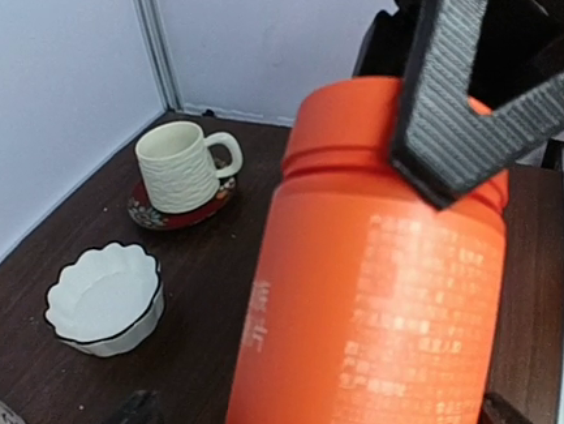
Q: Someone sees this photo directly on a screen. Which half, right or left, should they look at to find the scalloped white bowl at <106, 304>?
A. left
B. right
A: A
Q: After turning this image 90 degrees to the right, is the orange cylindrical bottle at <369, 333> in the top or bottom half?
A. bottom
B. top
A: A
